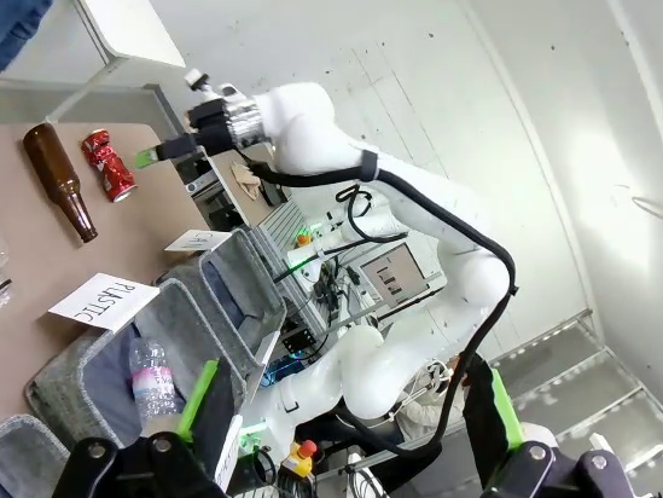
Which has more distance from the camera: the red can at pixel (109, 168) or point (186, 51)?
point (186, 51)

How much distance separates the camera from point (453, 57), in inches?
120.4 in

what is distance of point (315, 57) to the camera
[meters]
3.119 m

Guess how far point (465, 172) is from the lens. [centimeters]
332.1 cm

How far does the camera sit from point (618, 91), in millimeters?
1930 mm

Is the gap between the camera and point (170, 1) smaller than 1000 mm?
no

